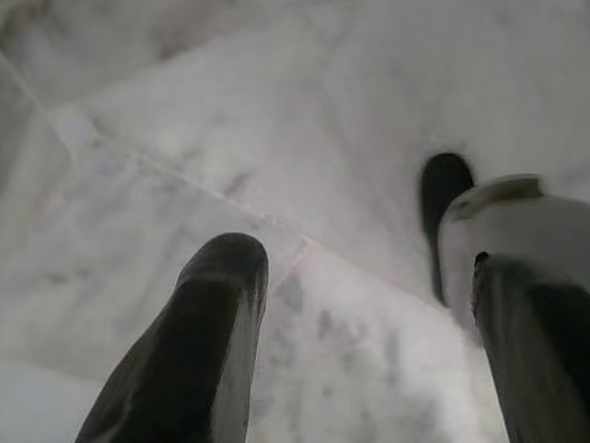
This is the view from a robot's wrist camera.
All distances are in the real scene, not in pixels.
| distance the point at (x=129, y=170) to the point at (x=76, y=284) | 17.9 centimeters |
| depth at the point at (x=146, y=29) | 65.5 centimeters |
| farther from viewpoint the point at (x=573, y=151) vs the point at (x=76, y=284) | the point at (x=76, y=284) |
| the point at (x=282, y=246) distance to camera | 65.7 centimeters |
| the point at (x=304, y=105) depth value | 64.3 centimeters |
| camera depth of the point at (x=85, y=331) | 72.0 centimeters |
